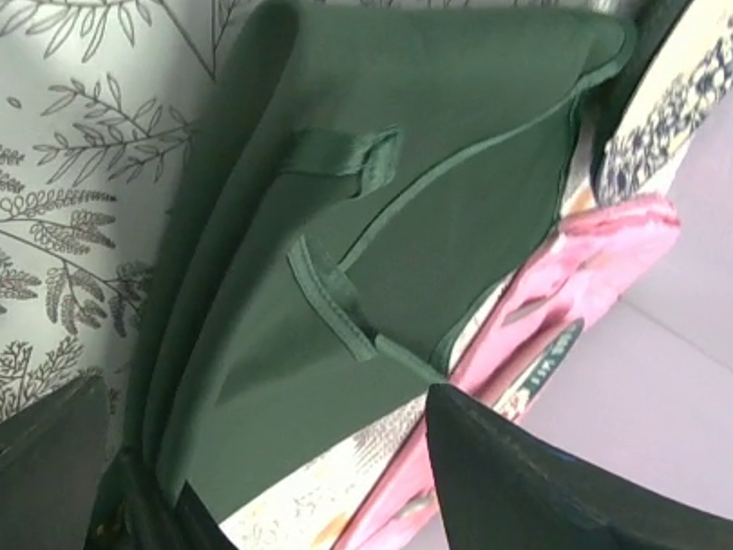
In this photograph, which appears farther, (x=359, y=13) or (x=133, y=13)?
(x=359, y=13)

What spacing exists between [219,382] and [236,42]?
8.9cm

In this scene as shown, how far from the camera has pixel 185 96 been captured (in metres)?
0.153

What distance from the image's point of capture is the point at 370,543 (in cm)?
72.3

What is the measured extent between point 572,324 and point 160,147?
1.940 feet

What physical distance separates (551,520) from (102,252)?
11.8cm

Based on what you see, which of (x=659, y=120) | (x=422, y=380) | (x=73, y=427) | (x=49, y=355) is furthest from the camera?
(x=659, y=120)

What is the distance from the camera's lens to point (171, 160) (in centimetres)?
16.1

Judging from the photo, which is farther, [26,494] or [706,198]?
[706,198]

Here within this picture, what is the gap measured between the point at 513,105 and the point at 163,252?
0.136 meters

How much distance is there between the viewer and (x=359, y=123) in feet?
0.587

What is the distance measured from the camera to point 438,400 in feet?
0.458

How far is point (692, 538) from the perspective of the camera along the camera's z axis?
0.235 feet

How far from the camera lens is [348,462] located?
0.469 meters

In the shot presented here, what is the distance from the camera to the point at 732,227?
74.0cm

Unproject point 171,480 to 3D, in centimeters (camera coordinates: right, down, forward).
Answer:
(-5.7, 6.0, 20.0)

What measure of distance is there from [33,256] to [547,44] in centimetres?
17.6

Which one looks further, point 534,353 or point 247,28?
point 534,353

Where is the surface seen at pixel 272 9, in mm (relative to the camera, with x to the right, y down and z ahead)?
(-19, -54, 145)

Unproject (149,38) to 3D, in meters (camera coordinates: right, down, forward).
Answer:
(-0.042, -0.046, 0.136)

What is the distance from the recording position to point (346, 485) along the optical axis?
1.666 feet

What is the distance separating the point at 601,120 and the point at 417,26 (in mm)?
199

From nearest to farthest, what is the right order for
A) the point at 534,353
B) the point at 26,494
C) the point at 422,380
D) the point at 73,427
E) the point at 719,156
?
the point at 26,494 < the point at 73,427 < the point at 422,380 < the point at 534,353 < the point at 719,156
